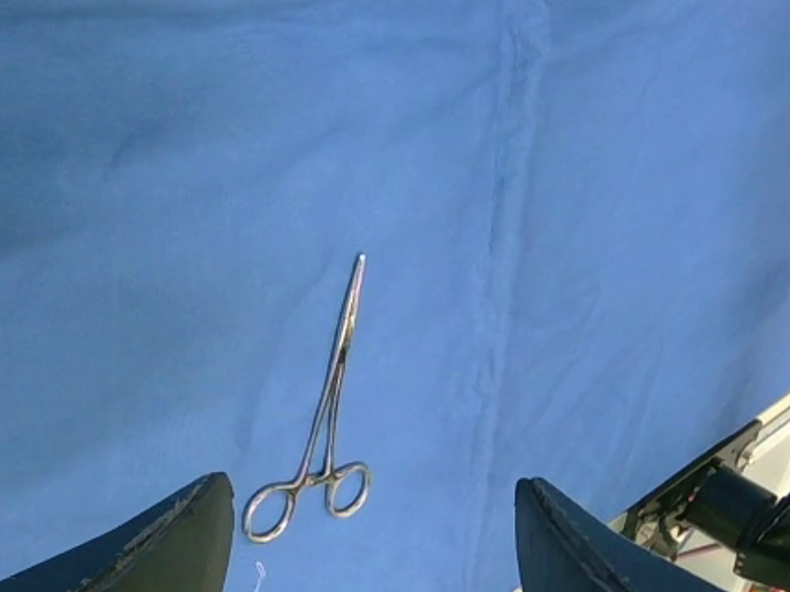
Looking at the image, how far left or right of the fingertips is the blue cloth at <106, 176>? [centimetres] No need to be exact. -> Roughly 8 cm left.
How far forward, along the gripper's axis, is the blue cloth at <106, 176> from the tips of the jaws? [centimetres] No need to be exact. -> 9 cm.
